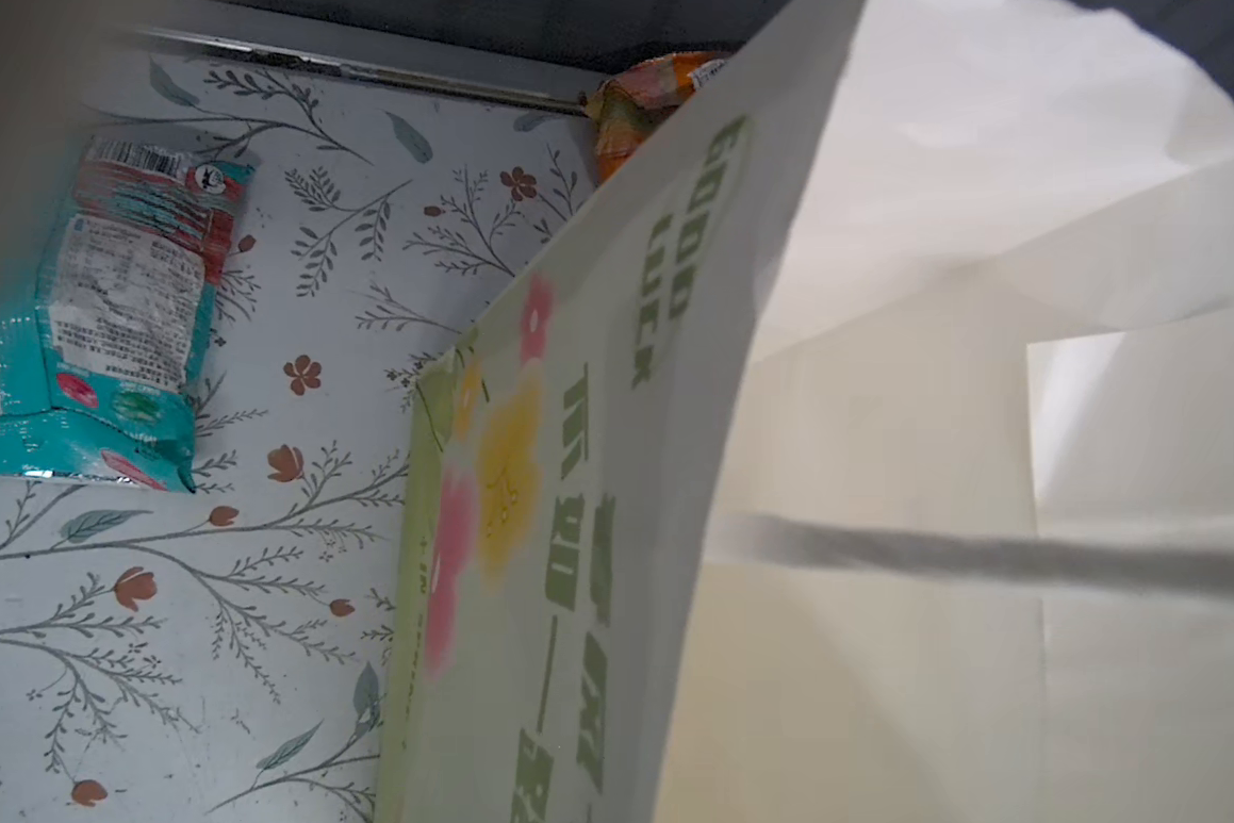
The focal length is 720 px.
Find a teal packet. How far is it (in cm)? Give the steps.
Position in the image: (67, 358)
Opposite edges: (40, 476), (105, 138)
Apparent size = sqrt((105 - 40)^2 + (476 - 138)^2) = 344 px
Real size: about 13.1 cm
Distance = focal length * real size / apparent size = 720 * 13.1 / 344 = 27.4 cm
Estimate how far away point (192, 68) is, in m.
0.338
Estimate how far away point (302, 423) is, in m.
0.326
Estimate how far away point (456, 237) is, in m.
0.363
